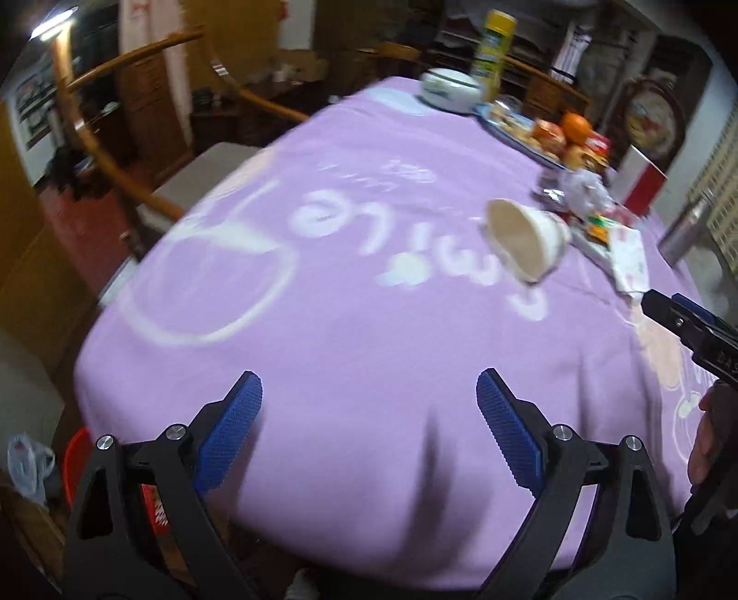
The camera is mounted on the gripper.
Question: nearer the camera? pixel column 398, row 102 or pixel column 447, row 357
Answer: pixel column 447, row 357

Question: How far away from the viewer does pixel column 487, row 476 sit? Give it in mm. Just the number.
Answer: 138

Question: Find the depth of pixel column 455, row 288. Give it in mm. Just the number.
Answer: 217

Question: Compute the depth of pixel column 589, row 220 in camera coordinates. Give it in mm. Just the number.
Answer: 266

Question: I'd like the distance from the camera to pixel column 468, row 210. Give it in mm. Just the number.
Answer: 283

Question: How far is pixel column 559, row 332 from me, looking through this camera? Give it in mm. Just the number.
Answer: 207

